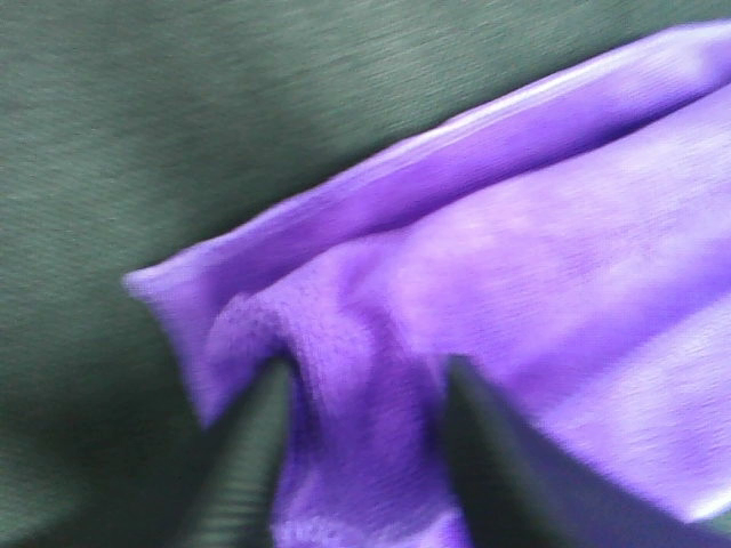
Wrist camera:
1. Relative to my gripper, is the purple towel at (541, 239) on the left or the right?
right
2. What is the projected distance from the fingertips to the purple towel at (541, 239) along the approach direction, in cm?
about 3.2 centimeters
